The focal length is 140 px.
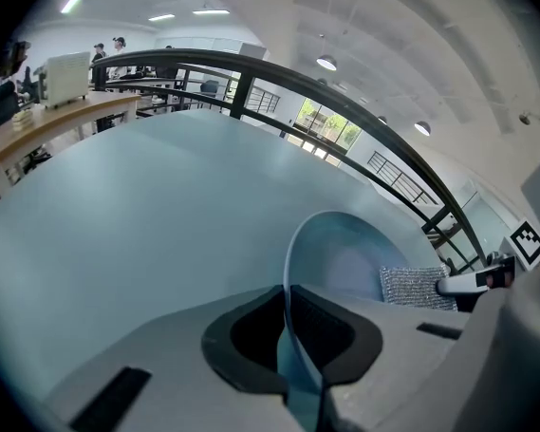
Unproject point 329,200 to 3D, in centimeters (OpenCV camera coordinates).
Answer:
(13.0, -3.4, 29.5)

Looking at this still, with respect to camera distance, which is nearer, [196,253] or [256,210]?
[196,253]

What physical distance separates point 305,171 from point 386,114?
6.748 meters

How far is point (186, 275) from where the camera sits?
111 mm

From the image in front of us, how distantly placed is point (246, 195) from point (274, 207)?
4.6 cm

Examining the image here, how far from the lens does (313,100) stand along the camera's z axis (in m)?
0.485

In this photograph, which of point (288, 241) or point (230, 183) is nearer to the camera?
point (288, 241)

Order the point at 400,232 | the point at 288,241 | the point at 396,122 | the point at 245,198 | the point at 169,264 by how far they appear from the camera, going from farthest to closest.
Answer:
the point at 396,122 > the point at 400,232 > the point at 245,198 > the point at 288,241 > the point at 169,264

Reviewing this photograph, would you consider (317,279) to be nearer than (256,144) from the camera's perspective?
Yes

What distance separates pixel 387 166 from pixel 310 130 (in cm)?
366.6

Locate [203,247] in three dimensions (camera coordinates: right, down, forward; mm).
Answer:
(-66, 31, 135)

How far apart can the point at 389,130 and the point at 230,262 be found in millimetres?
780

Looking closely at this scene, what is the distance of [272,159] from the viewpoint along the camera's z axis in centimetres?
33.3

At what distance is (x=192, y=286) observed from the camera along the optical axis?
0.351 feet

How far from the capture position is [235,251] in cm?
14.5

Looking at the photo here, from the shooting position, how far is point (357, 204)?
0.345 meters

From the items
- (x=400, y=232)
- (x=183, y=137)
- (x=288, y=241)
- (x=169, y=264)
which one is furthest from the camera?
(x=400, y=232)

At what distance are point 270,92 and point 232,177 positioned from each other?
20.625ft

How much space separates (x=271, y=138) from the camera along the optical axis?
18.62 inches

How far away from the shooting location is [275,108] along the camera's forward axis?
5495mm

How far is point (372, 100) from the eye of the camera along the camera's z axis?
12.078 ft

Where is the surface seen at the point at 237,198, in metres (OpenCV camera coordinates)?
(-0.045, -0.024, 0.199)

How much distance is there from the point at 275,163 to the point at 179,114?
374 mm
